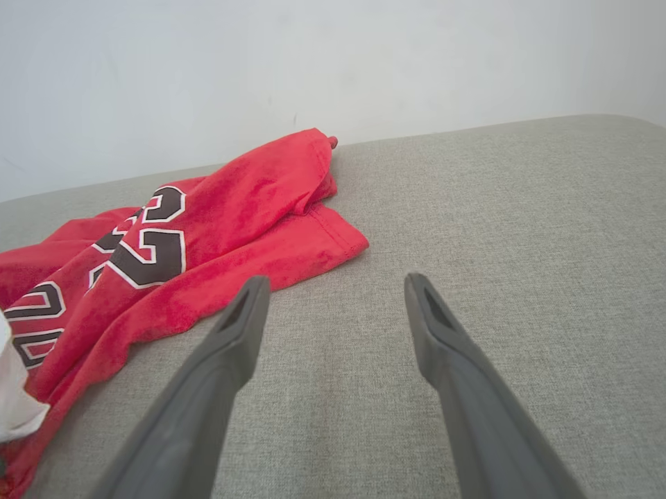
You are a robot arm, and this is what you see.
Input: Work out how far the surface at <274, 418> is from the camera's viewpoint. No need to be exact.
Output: 17 centimeters
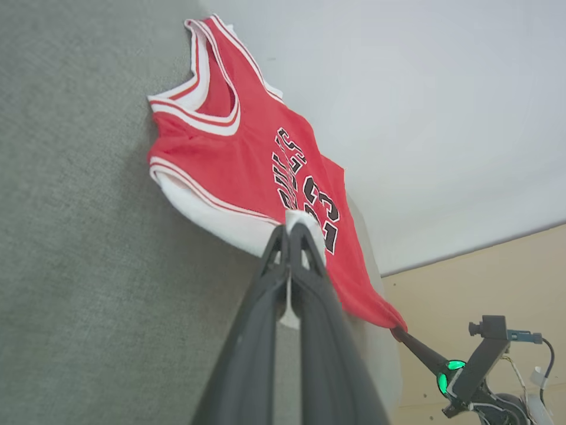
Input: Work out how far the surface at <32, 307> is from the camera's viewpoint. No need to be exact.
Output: 13 centimeters
